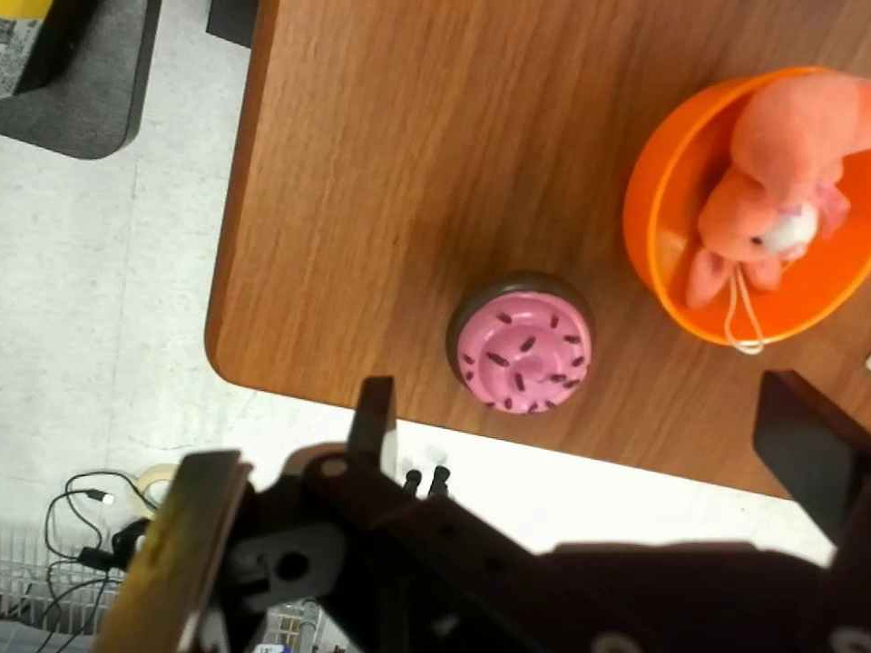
Input: in camera coordinates (x right, y up, z backward), what is the position of the pink-frosted cupcake? use millimetres.
Output: (18, -6, -204)
Input: Give me the signed offset of the plush toy from the camera along each of the axes x right, y up, z backward, in millimetres.
Output: (98, 57, -180)
